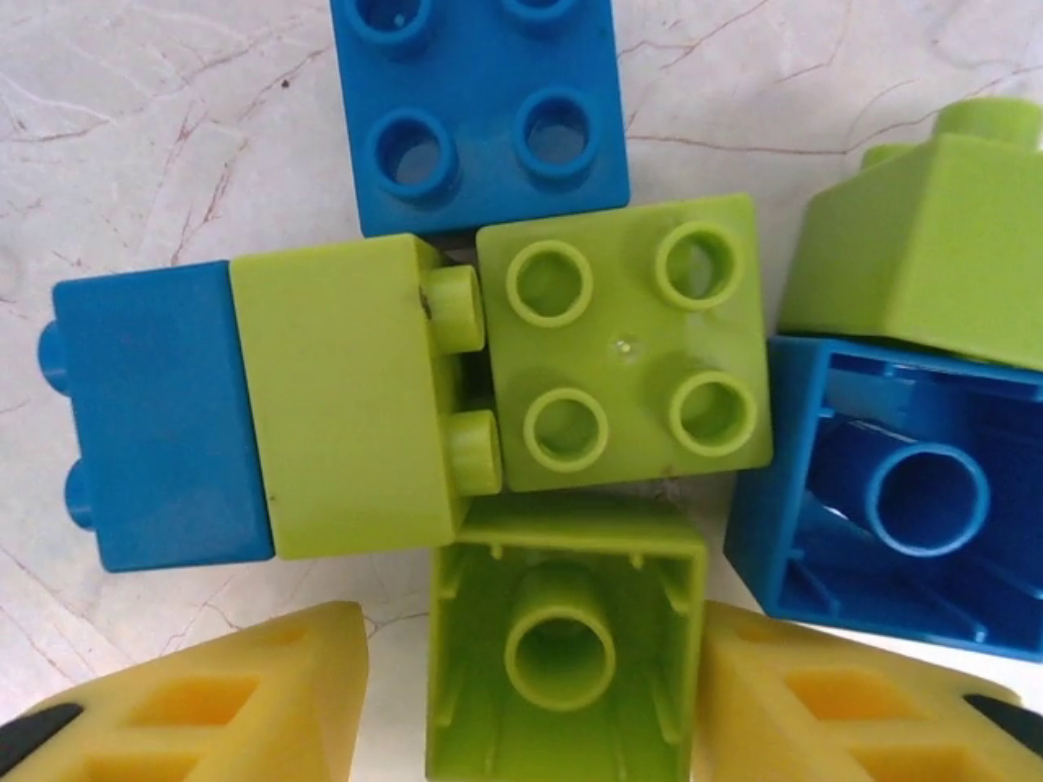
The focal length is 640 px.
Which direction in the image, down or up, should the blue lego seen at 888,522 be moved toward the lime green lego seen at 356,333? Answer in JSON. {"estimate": "up"}
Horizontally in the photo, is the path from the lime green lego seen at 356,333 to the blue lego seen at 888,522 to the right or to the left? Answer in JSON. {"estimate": "right"}
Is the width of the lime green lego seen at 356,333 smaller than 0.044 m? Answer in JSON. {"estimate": true}
